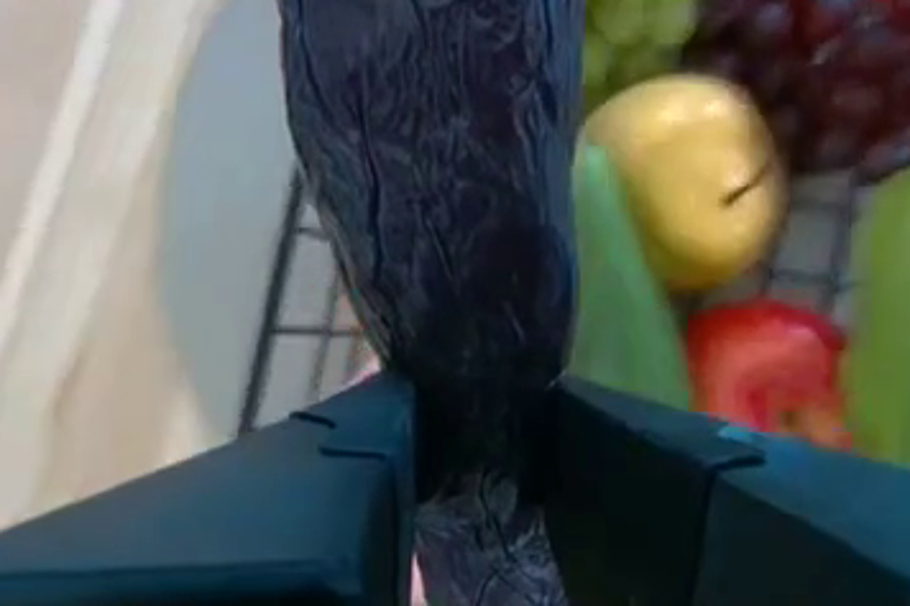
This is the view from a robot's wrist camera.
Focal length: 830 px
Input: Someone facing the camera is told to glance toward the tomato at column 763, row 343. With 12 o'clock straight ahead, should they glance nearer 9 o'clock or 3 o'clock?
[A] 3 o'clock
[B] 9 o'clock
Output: [B] 9 o'clock
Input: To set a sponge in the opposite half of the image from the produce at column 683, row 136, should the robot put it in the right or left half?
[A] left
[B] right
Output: [A] left
